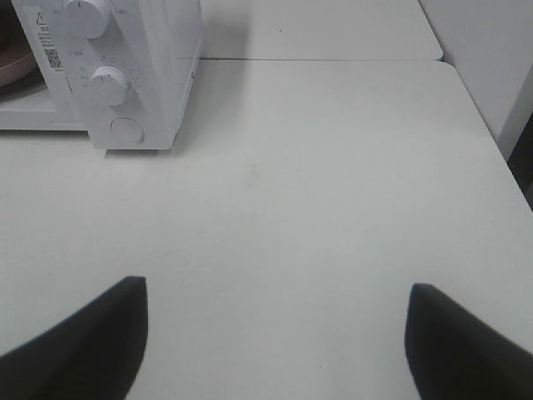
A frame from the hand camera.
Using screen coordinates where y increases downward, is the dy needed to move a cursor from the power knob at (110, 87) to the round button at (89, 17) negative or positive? negative
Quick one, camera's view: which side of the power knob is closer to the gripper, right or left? right
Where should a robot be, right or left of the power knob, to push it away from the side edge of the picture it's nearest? left
